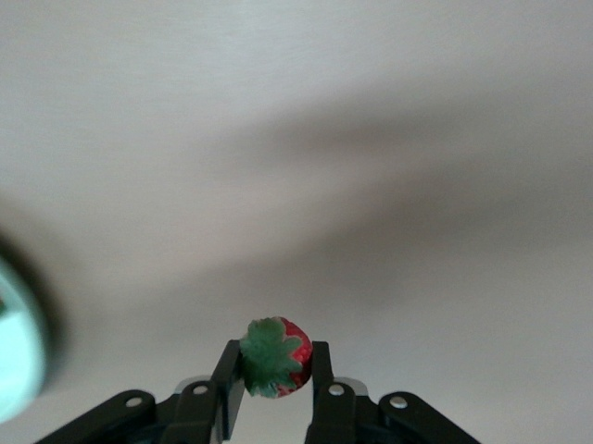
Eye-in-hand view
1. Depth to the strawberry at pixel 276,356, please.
14.0 cm.
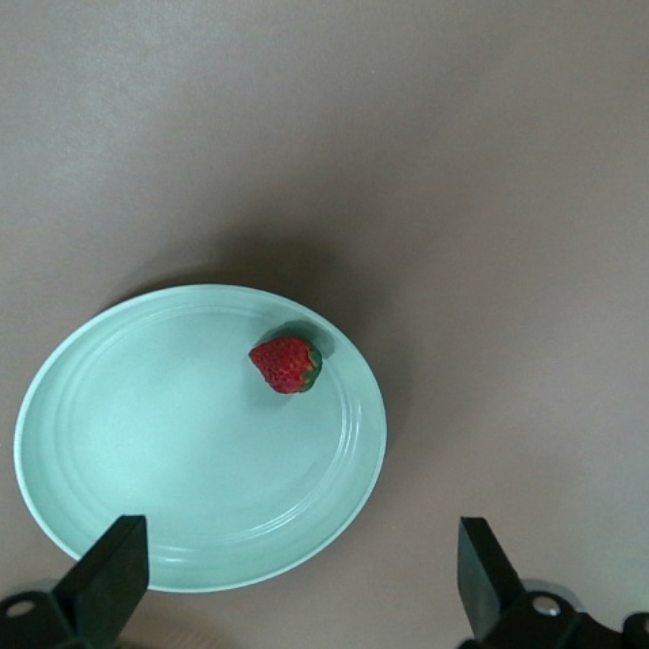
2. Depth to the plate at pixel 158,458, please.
30.7 cm.
